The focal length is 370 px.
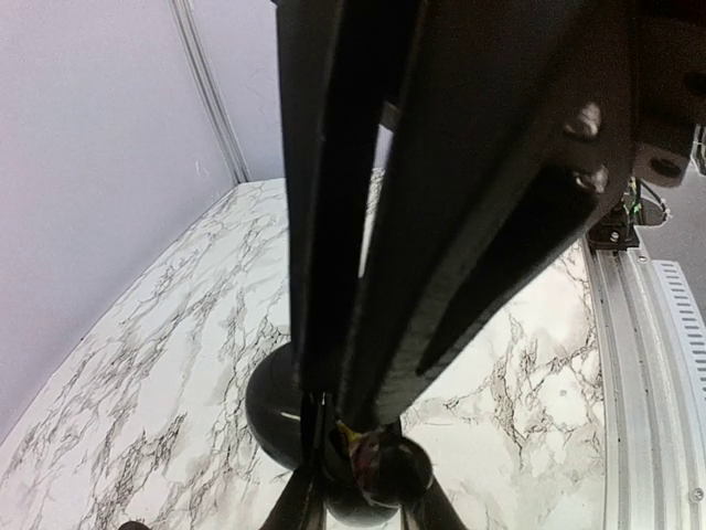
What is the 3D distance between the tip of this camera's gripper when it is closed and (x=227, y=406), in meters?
0.287

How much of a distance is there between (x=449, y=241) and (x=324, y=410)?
0.179 feet

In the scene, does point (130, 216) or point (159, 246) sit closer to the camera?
point (130, 216)

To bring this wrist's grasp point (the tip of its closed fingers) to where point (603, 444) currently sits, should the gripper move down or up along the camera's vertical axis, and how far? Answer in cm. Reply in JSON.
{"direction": "down", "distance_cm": 7.5}

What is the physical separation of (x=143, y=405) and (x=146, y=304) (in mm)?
217

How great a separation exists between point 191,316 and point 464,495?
402mm

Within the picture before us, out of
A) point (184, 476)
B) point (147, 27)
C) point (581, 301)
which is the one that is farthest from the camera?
point (147, 27)

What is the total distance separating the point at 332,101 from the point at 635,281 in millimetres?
418

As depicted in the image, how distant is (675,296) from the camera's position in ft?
0.979

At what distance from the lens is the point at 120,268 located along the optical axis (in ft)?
1.970

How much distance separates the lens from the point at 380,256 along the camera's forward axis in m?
0.049

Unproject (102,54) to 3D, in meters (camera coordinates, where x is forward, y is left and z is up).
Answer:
(0.499, 0.482, 0.408)

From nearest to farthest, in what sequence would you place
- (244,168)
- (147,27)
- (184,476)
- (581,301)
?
(184,476) → (581,301) → (147,27) → (244,168)

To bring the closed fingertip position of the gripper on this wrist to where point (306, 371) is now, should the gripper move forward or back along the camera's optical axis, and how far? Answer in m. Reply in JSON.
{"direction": "back", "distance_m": 0.023}

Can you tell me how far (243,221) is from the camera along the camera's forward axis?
666 mm

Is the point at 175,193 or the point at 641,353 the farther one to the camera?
the point at 175,193

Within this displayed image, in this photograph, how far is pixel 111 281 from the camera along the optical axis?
584 millimetres

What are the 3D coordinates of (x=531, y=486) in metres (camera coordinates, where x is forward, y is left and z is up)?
(0.214, -0.121, -0.150)

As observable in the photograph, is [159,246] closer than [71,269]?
No

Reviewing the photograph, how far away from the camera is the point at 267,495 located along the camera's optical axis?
256 mm

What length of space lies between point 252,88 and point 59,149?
1.435 ft

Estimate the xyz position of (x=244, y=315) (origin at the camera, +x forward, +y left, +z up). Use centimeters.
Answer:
(44.5, 14.3, -5.2)

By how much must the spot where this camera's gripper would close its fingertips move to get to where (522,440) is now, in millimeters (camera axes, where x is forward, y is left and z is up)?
(151, -122, -73)

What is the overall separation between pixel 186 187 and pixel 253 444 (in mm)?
633

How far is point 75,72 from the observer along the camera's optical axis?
0.458 metres

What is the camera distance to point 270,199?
2.342ft

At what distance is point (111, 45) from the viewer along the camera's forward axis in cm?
51.4
